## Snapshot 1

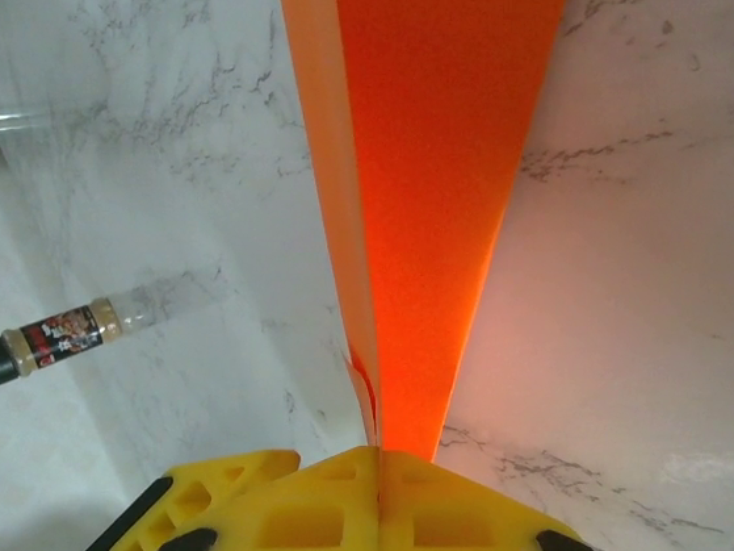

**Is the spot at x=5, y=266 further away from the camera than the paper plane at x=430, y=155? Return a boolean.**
True

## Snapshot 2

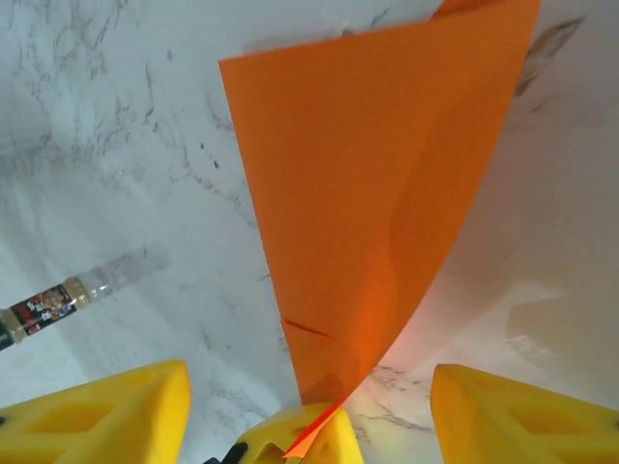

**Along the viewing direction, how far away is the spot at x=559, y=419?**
Looks like 6.9 centimetres.

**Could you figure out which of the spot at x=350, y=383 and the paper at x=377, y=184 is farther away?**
The spot at x=350, y=383 is further.

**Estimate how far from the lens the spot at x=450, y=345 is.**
About 11.1 centimetres from the camera.

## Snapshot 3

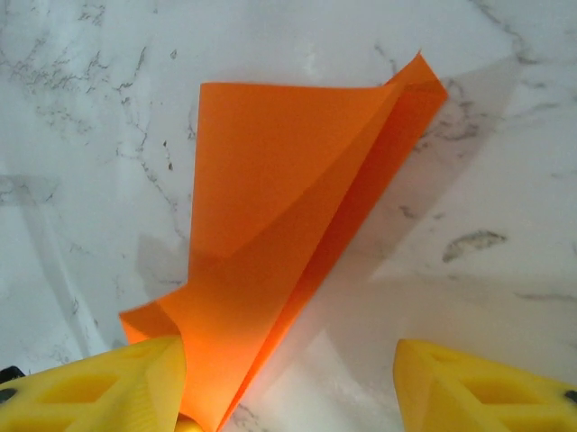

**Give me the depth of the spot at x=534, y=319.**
Maybe 7.8 centimetres.

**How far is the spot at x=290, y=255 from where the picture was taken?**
Close to 11.1 centimetres.

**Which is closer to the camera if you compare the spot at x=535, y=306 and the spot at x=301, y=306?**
The spot at x=535, y=306 is closest.

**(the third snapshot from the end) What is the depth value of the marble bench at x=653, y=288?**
About 9.9 centimetres from the camera.

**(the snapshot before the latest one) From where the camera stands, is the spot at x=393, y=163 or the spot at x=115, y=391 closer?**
The spot at x=115, y=391 is closer.

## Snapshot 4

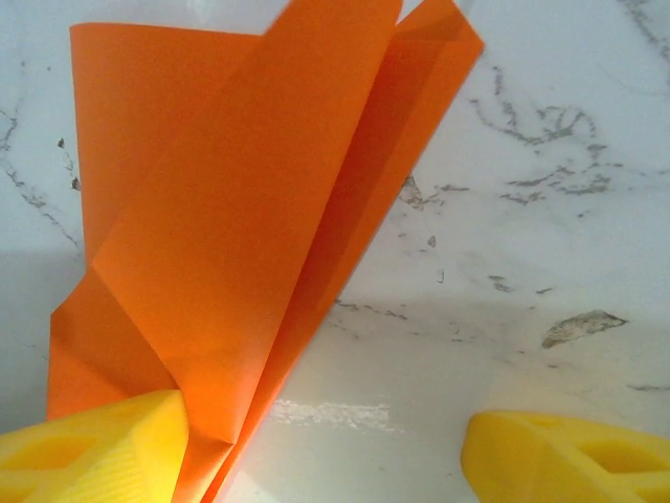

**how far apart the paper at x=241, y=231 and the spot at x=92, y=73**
4.9 centimetres

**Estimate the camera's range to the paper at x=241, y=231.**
It's about 8.6 centimetres away.

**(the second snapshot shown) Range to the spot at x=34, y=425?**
The depth is 6.3 centimetres.

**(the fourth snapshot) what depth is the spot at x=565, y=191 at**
Estimated at 7.3 centimetres.

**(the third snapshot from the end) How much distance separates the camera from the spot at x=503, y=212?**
Around 8.5 centimetres.

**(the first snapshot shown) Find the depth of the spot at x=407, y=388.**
That's 12.7 centimetres.

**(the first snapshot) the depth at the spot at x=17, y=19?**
Roughly 37.7 centimetres.

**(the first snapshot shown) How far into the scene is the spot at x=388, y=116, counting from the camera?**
It's 10.5 centimetres away.

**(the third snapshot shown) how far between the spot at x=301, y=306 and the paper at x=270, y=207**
Just about 3.3 centimetres.

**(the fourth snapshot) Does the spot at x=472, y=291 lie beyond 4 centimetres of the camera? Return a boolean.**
True

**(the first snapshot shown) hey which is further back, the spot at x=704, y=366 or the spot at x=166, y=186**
It would be the spot at x=166, y=186.

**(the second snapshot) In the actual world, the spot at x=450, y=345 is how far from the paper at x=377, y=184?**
Close to 5.3 centimetres.

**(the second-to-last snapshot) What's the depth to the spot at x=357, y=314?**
It's 10.4 centimetres away.

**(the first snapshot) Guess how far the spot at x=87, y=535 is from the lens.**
About 61.7 centimetres from the camera.

